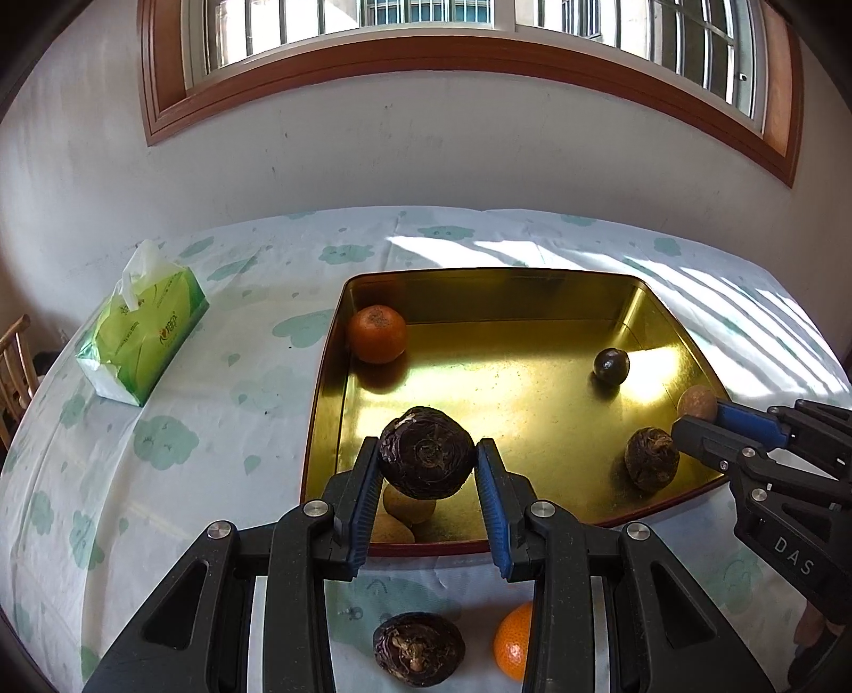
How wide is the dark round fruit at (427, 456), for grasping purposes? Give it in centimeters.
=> 3.4 cm
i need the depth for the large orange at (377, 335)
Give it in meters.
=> 0.210 m
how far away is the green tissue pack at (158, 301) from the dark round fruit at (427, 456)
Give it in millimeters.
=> 282 mm
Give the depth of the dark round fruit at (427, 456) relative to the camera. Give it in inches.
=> 4.2 in
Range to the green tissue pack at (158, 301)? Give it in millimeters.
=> 219 mm
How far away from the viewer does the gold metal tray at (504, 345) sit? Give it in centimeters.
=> 24.0 cm
